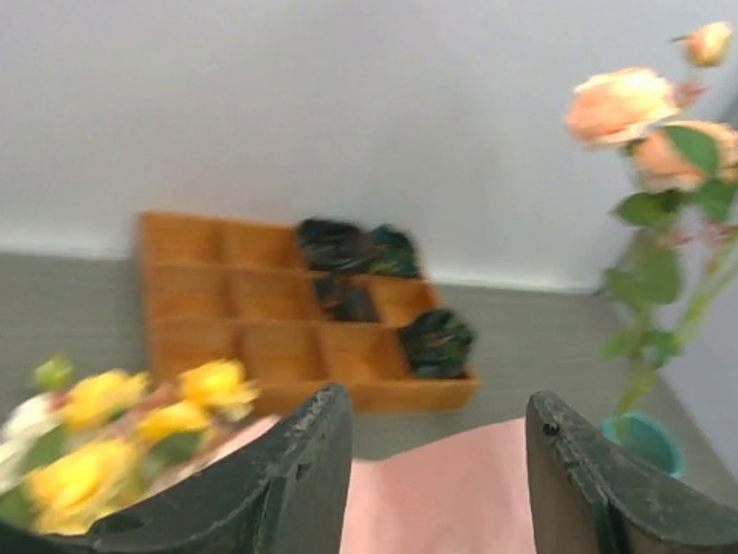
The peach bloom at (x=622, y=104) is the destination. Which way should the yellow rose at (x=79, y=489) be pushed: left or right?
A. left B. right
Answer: B.
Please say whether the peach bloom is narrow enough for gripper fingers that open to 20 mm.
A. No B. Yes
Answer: A.
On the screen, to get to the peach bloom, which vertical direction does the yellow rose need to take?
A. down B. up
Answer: B.
